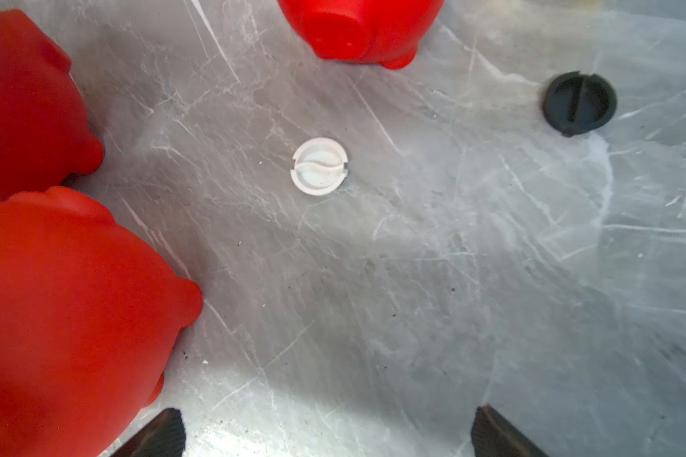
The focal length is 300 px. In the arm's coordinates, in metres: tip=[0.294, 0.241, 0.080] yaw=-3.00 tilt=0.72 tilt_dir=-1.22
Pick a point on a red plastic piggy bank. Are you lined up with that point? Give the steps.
Red plastic piggy bank: pixel (5, 137)
Where the gripper would land if it went straight down: (351, 388)
Offset right in the picture ~ -0.182 m
Offset up in the picture ~ 0.121 m
Picture right, in the arm's axes = (cos(yaw), sin(yaw)) = (cos(-3.00), sin(-3.00)) = (-0.990, -0.141)
Picture up, in the arm's axes = (-sin(yaw), cos(yaw)) = (0.141, -0.990)
Move = offset right * picture right + offset up * picture up = -0.182 * (-0.990, -0.141) + 0.121 * (0.141, -0.990) = (0.197, -0.094) m
Goal = tip + move = (0.294, 0.241) + (0.197, -0.094) = (0.491, 0.147) m
Length of the move = sqrt(0.197**2 + (-0.094)**2) = 0.218 m
Lined up (within 0.02 m)? 0.218 >= 0.02, so no
